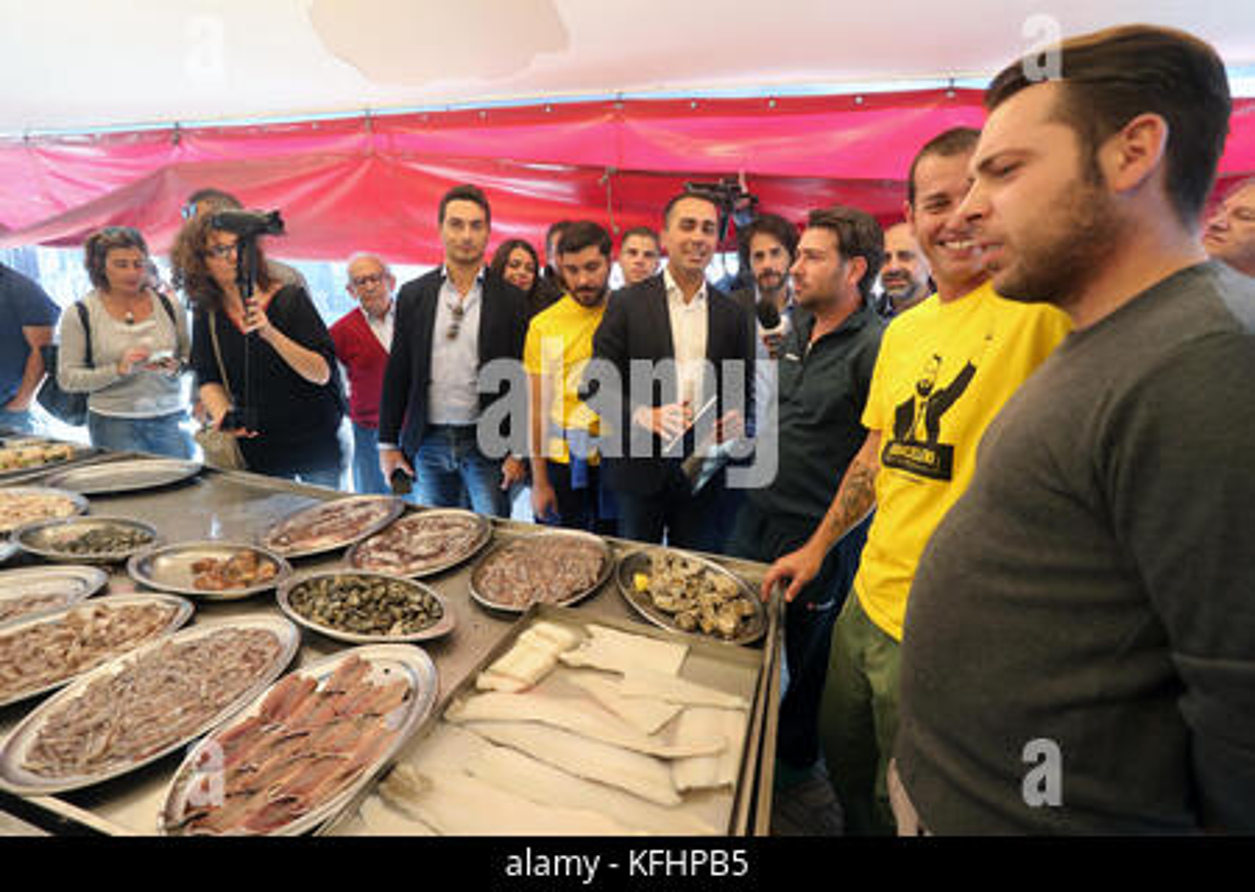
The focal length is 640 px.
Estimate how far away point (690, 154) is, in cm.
277.6
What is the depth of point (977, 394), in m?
1.030
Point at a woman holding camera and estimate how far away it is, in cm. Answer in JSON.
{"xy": [260, 360], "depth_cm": 196.6}
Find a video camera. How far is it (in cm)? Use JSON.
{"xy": [729, 202], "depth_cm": 242.7}
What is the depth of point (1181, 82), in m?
0.730
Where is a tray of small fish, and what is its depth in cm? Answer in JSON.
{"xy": [302, 745], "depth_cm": 91.9}
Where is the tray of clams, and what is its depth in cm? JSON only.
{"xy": [366, 609], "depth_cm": 116.2}
